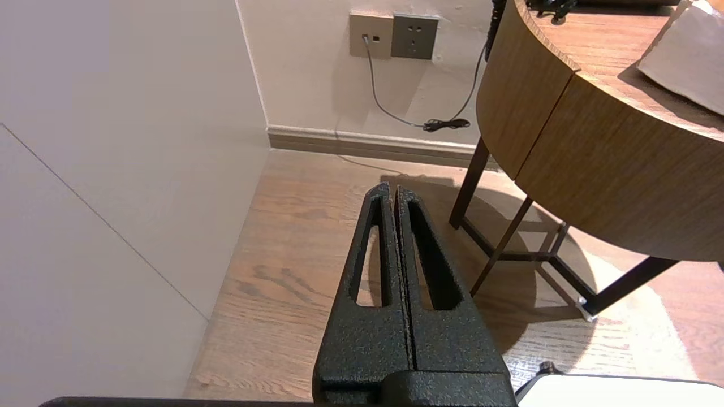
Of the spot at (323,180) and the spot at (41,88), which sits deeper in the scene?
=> As for the spot at (323,180) and the spot at (41,88), the farther away is the spot at (323,180).
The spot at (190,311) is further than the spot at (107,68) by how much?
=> The depth of the spot at (190,311) exceeds that of the spot at (107,68) by 30cm.
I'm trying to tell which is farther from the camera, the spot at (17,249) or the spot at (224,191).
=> Looking at the spot at (17,249) and the spot at (224,191), the one further back is the spot at (224,191).
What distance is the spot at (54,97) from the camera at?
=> Seen from the camera, the spot at (54,97) lies at a depth of 39cm.
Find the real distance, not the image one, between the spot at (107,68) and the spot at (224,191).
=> The segment joining the spot at (107,68) and the spot at (224,191) has a length of 44cm.
